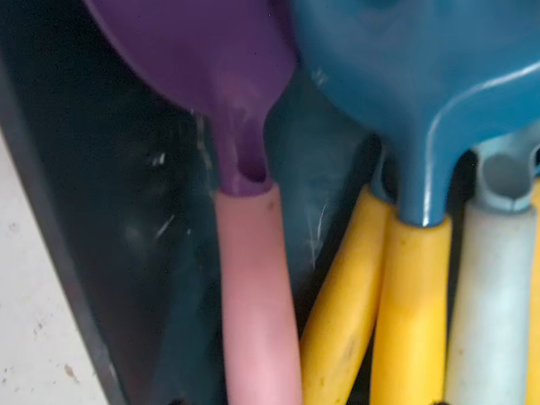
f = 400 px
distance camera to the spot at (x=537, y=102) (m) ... 0.083
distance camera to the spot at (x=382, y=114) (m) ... 0.095
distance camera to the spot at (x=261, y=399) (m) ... 0.121
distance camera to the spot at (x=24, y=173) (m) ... 0.081
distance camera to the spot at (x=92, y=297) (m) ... 0.093
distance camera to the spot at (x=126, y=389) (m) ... 0.104
